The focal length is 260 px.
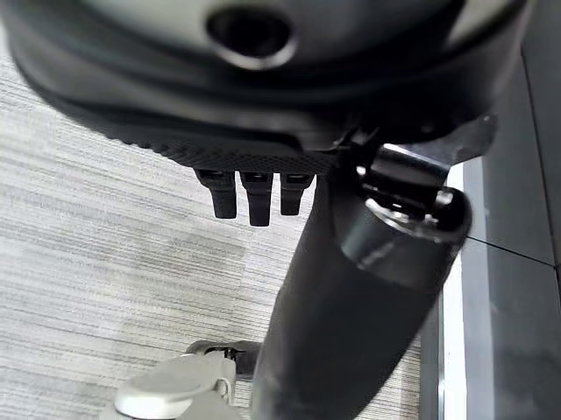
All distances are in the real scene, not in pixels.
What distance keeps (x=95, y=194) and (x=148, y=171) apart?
0.107 meters

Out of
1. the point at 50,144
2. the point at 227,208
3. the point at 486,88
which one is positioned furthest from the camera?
the point at 50,144

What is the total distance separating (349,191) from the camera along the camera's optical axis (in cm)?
6.2

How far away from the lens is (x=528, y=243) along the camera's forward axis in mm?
600

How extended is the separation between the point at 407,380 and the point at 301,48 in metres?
0.737

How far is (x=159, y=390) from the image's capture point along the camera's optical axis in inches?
9.69

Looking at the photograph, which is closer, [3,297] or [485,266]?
[3,297]

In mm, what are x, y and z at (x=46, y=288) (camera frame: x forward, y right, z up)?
(470, -439, -122)

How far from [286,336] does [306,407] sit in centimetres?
2.3

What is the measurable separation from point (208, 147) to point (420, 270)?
58 mm

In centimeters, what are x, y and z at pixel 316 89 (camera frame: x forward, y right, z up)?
(4.9, 0.4, 2.4)

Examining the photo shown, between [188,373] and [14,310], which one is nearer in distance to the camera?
[188,373]

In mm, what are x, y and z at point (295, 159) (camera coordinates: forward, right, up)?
(71, 1, 16)

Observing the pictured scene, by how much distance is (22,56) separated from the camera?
0.154ft

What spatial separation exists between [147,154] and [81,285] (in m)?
0.287

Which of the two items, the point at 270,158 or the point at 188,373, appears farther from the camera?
the point at 188,373

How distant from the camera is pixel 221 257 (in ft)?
1.864

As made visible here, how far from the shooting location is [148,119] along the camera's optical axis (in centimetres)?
5.6

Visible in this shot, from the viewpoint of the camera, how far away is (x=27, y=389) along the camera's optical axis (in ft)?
1.403

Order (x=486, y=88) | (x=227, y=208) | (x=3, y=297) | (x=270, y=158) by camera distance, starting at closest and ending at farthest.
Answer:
(x=486, y=88) → (x=270, y=158) → (x=227, y=208) → (x=3, y=297)

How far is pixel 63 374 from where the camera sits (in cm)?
44.7

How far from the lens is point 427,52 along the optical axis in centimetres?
4.5

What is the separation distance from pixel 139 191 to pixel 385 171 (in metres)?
0.602
